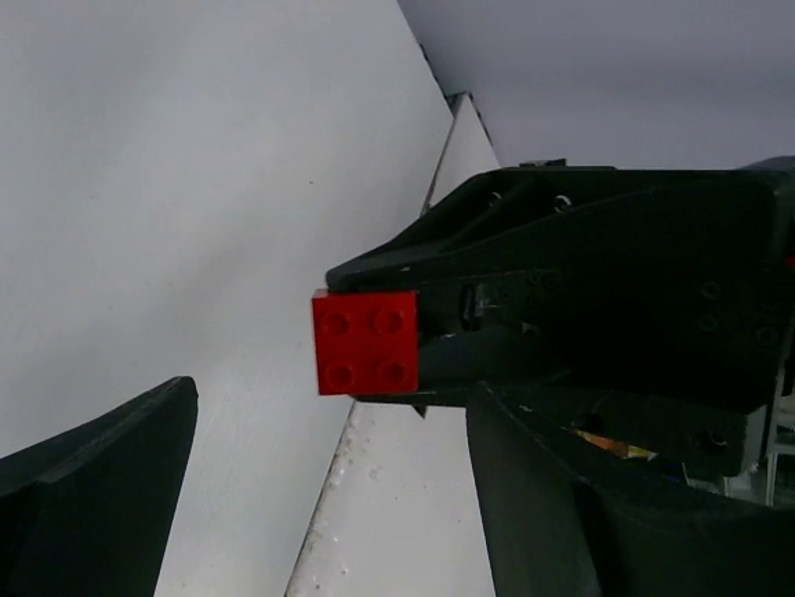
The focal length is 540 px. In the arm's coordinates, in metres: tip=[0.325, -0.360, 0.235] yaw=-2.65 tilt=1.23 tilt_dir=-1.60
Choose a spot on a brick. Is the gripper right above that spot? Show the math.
Brick: pixel (365, 343)
Going straight down, the gripper lands at: (8, 379)
Error right in the image ≈ 0.017 m
Error up in the image ≈ 0.013 m
Image right, in the arm's axes = (cos(yaw), sin(yaw)) = (cos(-2.65), sin(-2.65)) = (-0.882, -0.472)
Image up, in the arm's axes = (-sin(yaw), cos(yaw)) = (0.472, -0.882)
Move = error right × image right + error up × image up = 0.017 × (-0.882, -0.472) + 0.013 × (0.472, -0.882) = (-0.009, -0.019) m
New position = tip + move = (0.325, -0.360) + (-0.009, -0.019) = (0.316, -0.379) m
Distance to move = √((-0.009)² + (-0.019)²) = 0.021 m
Lined up (within 0.02 m)? 0.021 ≥ 0.02, so no
